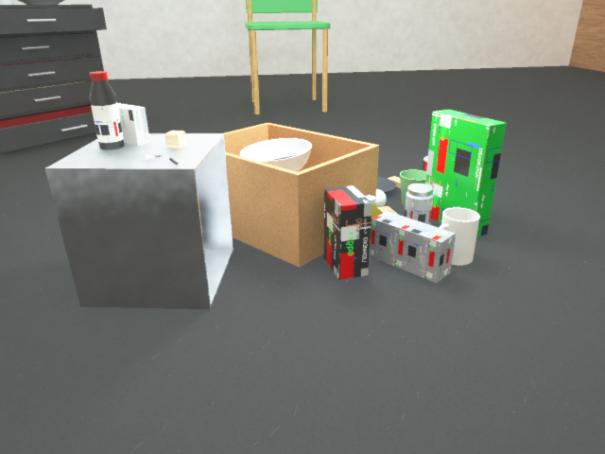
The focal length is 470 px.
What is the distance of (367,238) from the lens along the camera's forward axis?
0.988 m

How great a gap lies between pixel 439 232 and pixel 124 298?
65.7 cm

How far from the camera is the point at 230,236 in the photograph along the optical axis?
111.9 cm

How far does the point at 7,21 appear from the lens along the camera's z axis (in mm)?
1865

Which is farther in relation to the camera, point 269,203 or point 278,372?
point 269,203

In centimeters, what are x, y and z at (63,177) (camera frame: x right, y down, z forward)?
(-41.6, -8.6, 81.6)

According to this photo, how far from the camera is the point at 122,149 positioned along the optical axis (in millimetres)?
913

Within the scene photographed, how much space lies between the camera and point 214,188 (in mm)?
1068

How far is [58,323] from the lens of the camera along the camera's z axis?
34.73 inches

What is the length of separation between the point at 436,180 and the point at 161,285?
2.484 ft

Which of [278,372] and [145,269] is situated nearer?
[278,372]

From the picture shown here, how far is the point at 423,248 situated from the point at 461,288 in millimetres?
113

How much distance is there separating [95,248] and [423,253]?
65.6 cm

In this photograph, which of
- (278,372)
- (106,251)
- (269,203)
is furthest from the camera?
(269,203)

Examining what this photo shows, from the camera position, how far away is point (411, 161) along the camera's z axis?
5.843ft

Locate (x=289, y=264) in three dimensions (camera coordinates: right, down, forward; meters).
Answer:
(-0.029, 0.086, 1.077)

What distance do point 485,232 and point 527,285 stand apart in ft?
0.789

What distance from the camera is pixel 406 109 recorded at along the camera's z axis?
268.1 cm

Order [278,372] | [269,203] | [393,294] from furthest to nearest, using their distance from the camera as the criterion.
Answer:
[269,203] > [393,294] > [278,372]

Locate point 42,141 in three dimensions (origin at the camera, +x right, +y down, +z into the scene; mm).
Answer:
(-1118, -367, 2011)

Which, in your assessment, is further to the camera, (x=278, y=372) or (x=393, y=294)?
(x=393, y=294)

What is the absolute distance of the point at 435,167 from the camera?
1.243 meters

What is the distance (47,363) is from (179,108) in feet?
7.321
